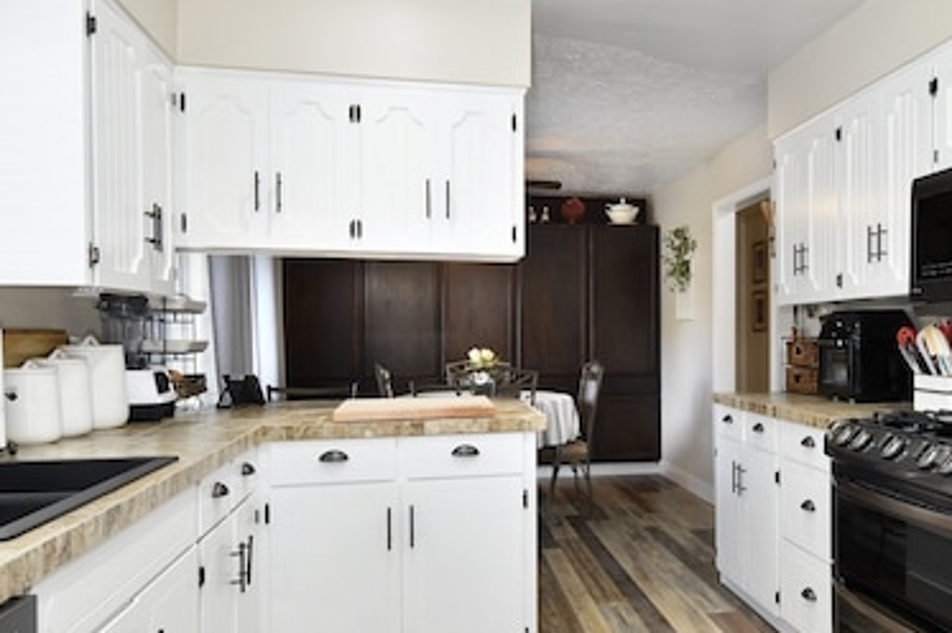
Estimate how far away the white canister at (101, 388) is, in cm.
252.7
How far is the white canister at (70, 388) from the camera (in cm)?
230.3
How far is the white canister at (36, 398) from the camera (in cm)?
210.2
